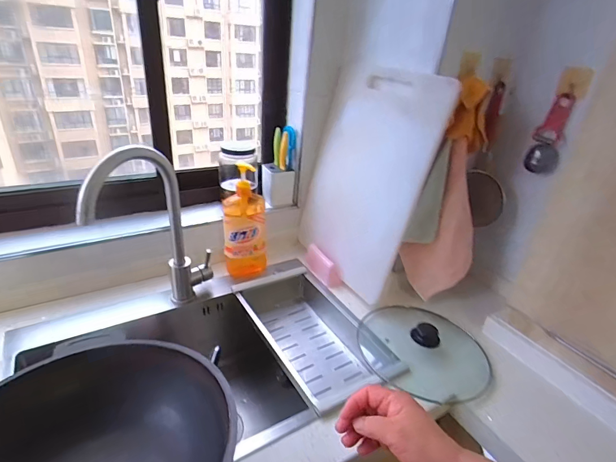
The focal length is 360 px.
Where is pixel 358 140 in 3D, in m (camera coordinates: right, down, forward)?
(0.119, -0.214, 0.857)

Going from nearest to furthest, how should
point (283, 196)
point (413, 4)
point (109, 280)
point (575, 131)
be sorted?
point (575, 131) → point (413, 4) → point (109, 280) → point (283, 196)

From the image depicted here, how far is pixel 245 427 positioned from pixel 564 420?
0.611 meters

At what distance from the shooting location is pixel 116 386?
534 millimetres

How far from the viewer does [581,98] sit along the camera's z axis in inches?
25.90

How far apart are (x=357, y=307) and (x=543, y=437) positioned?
0.398m

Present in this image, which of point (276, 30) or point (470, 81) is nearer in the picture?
point (470, 81)

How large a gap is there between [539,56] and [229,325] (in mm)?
934

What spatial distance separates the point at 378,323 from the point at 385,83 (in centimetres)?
51.8

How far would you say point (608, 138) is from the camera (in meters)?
0.576

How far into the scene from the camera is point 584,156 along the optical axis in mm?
652

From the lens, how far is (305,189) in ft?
3.296

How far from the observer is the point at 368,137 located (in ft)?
2.727

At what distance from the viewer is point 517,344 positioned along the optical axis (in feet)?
2.420

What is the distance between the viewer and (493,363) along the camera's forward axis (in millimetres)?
715

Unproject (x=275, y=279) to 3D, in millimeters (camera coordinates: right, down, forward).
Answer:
(-79, 119, 888)

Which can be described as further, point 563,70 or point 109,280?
point 109,280

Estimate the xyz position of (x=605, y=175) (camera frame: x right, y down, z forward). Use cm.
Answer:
(48.7, -9.1, 59.6)

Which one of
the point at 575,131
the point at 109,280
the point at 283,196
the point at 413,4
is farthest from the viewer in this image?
the point at 283,196

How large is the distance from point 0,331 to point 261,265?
54.1cm

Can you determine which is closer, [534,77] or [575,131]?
[575,131]

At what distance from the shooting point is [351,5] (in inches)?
33.88

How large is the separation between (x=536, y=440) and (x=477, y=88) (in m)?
0.644
